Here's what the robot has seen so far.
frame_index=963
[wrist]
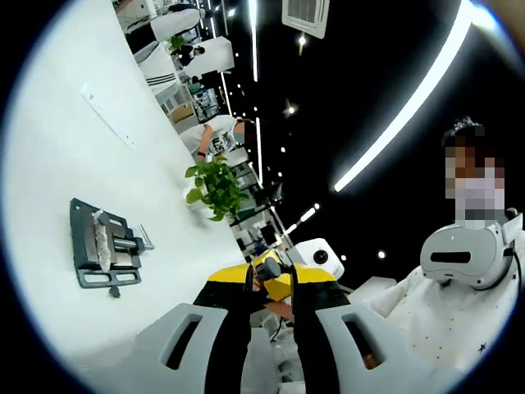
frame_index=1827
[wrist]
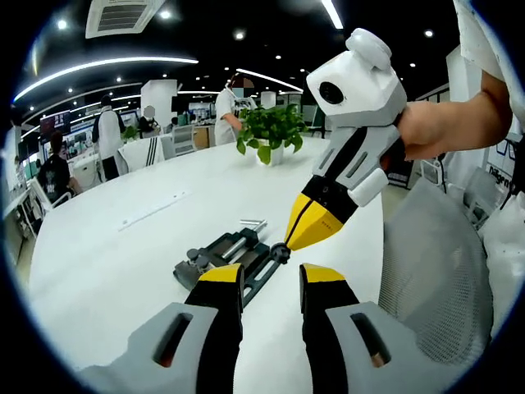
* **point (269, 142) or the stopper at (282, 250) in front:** stopper at (282, 250)
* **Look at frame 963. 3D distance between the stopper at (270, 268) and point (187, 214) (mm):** 726
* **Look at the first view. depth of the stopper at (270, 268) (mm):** 123
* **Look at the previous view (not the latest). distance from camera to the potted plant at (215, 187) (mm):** 777
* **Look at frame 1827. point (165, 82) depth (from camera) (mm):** 4073
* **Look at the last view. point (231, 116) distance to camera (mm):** 1475
